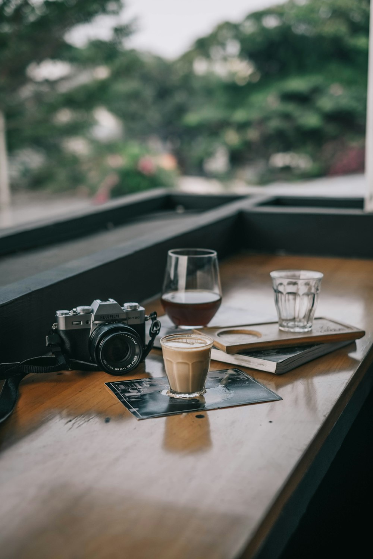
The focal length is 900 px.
Work out how long the wooden tray is. Measure in centimeters. Leave out the unit.
21.0

How broad is the glass of coffee at (191, 287)? Measure in centimeters. Leave out the unit.
7.5

how wide would u say the clear water glass at (295, 298) is
Measure in centimeters. Leave out the unit.
5.5

length the glass of coffee at (191, 287) please
Measure in centimeters. Leave out the unit.
10.6

Longest side of the clear water glass at (295, 298) — how long? Measure in centimeters. Leave out the unit.
7.9

